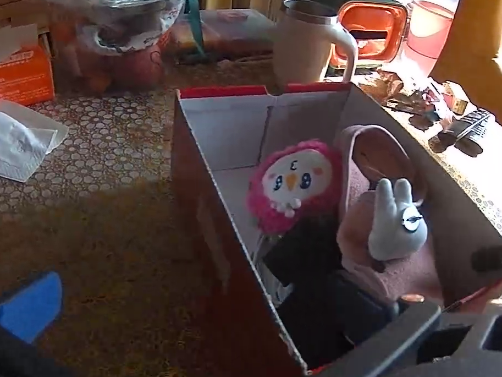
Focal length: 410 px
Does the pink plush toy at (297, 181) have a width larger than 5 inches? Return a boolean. false
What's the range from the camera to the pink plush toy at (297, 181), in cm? 32.4
